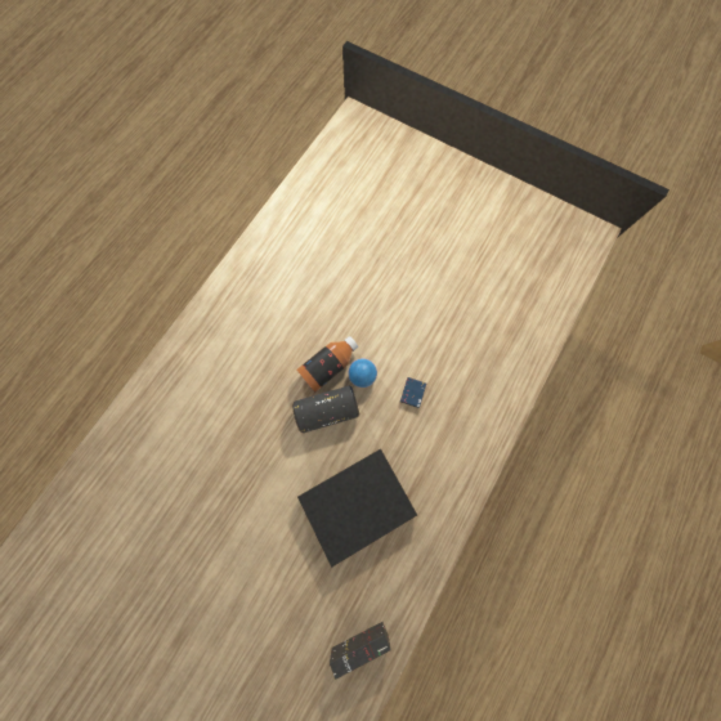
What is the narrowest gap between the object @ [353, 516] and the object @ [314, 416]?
0.074 m.
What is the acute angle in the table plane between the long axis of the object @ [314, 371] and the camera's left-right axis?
40°.
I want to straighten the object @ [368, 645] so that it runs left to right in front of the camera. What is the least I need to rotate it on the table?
24°.
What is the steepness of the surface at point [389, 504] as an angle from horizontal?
0°.
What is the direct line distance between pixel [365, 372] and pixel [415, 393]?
0.117 m.
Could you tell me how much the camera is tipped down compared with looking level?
76°.
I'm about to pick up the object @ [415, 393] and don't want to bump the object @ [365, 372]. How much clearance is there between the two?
0.062 m.
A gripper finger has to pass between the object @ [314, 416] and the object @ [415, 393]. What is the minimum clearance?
0.088 m.
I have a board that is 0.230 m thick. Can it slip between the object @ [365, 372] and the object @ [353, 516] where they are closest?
Nope.
